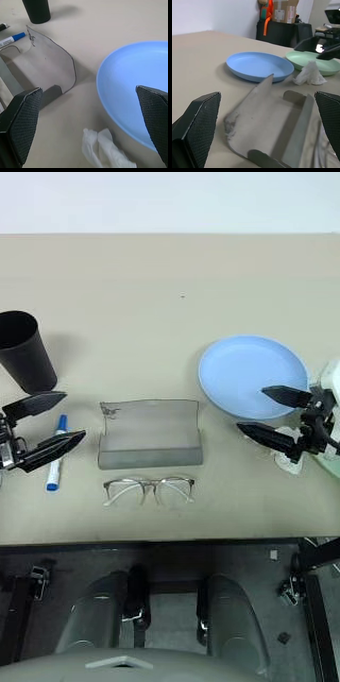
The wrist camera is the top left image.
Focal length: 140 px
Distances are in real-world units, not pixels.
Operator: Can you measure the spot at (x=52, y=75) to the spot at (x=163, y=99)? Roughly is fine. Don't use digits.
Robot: Nineteen centimetres
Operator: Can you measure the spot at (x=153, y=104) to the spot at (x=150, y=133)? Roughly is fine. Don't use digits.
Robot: Two centimetres
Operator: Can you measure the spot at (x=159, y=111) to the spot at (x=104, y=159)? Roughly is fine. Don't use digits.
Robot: Eight centimetres
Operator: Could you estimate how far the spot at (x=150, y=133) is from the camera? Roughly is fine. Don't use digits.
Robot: Eight centimetres
